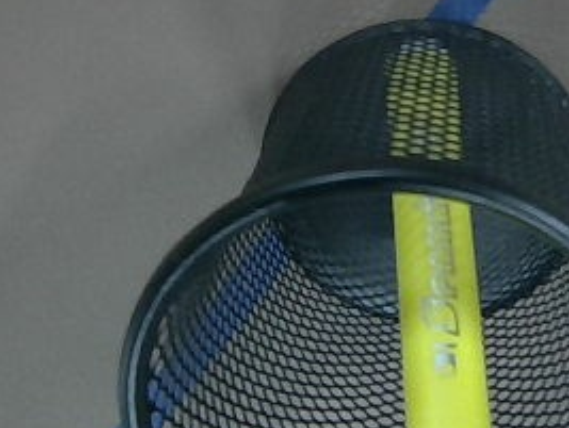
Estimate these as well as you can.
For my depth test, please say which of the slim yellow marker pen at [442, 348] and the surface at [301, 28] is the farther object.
the surface at [301, 28]
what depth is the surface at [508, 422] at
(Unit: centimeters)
21.4 centimeters
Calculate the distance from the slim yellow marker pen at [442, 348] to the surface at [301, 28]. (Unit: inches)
3.5 inches
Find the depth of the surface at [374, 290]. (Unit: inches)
10.1 inches
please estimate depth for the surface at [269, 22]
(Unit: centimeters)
23.5 centimeters
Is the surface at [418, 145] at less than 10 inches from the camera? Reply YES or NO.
YES
